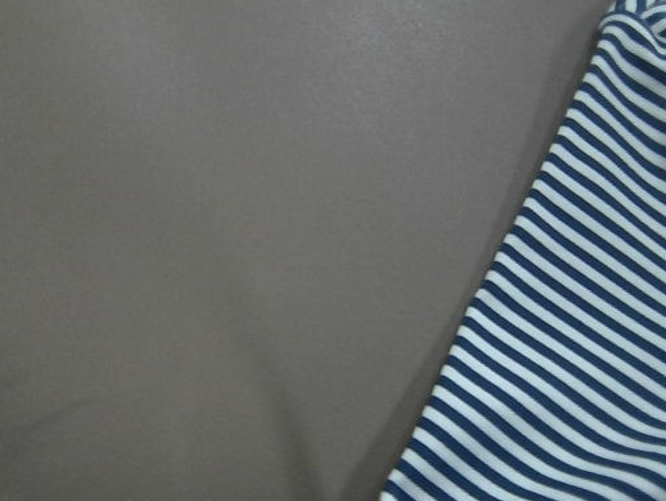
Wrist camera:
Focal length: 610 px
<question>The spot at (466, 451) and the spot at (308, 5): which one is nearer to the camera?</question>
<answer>The spot at (466, 451)</answer>
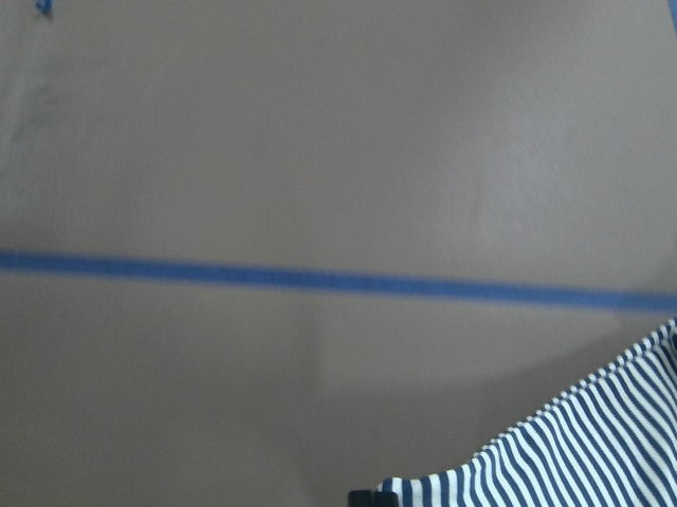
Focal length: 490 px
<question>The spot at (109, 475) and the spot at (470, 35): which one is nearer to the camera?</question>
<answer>The spot at (109, 475)</answer>
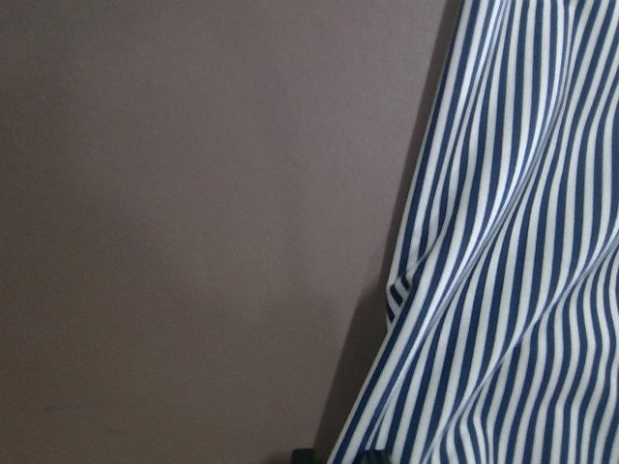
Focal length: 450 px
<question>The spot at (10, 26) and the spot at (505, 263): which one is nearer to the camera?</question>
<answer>The spot at (10, 26)</answer>
